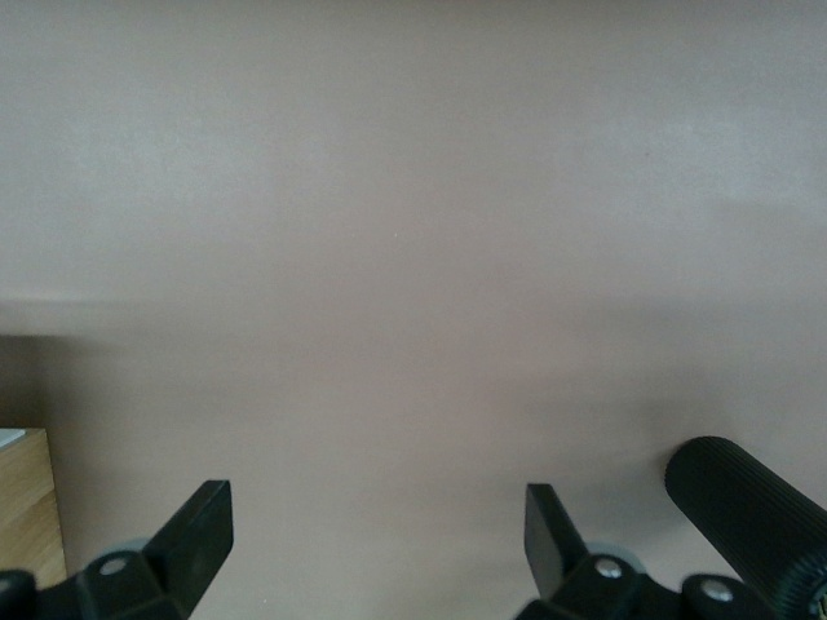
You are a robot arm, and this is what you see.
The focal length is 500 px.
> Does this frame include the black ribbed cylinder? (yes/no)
yes
